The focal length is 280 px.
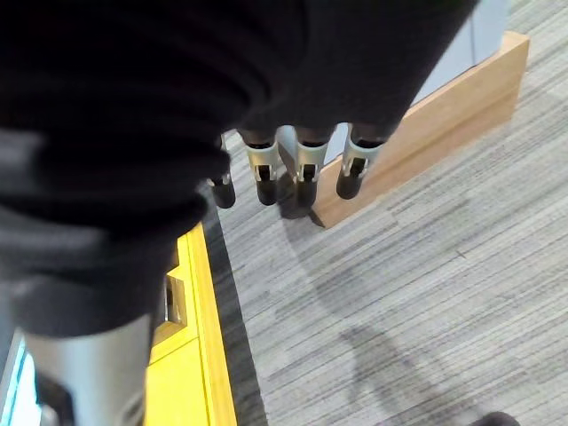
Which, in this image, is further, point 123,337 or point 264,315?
point 264,315

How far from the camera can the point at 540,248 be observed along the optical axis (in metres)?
0.50

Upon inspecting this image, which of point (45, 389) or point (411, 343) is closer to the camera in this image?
point (45, 389)

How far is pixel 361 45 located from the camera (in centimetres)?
6.2

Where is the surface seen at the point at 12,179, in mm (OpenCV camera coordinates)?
(-57, -10, 62)

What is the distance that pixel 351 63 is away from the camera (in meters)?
0.07

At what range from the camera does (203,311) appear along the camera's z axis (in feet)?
1.76

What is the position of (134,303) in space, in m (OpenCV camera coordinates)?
(-0.034, 0.019, 0.071)

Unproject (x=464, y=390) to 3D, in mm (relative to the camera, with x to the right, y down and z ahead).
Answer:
(324, 274, 467)

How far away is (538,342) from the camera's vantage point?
447 millimetres

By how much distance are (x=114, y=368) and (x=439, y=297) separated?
60.1 cm

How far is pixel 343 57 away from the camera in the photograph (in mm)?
65

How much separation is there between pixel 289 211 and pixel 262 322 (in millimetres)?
316

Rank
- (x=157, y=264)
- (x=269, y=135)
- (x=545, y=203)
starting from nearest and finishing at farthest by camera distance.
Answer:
(x=157, y=264) → (x=269, y=135) → (x=545, y=203)

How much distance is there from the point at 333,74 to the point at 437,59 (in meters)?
0.03

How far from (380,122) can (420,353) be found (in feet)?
1.80

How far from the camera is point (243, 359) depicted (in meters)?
0.68

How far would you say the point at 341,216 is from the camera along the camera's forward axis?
71.1cm

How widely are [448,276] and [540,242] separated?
160mm

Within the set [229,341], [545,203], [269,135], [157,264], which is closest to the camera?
[157,264]

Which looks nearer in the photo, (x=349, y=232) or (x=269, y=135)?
(x=269, y=135)

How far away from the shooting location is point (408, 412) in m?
0.49

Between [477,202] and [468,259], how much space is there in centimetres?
12.6
